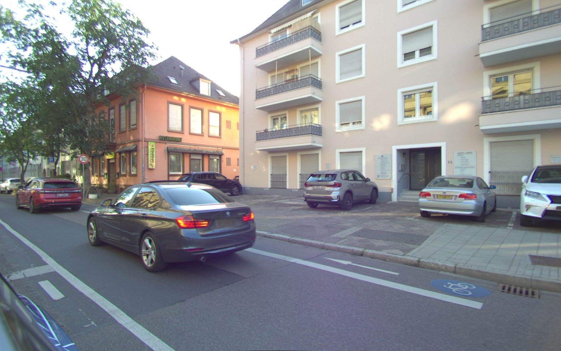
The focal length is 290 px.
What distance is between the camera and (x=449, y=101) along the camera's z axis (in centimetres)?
1276

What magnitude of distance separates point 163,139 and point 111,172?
7114mm

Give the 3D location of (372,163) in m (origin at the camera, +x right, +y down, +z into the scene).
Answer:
(4.99, -0.53, 15.04)

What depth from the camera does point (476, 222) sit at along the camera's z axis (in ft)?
27.3

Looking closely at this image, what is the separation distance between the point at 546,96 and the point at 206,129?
75.6 ft

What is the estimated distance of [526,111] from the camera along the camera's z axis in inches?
399

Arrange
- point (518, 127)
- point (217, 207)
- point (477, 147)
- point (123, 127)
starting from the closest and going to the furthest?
point (217, 207) < point (518, 127) < point (477, 147) < point (123, 127)

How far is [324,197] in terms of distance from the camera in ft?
36.8

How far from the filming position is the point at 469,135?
12.2m

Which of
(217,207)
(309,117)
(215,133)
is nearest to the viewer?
(217,207)

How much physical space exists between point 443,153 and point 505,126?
4095 mm

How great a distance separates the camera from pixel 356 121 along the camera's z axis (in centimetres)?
1568

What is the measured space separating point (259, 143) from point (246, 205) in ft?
46.2

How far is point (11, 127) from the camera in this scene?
101ft

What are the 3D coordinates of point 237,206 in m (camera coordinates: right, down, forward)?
(-0.64, 0.51, 4.83)

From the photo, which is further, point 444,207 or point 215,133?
point 215,133

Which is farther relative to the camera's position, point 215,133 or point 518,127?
point 215,133

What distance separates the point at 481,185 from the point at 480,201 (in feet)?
3.10

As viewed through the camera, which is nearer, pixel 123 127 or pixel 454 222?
pixel 454 222

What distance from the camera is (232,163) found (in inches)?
1147

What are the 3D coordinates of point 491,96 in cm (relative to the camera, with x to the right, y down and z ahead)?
(874, -307, 1187)

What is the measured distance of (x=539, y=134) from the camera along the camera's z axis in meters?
10.8

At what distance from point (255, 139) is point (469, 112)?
11596mm
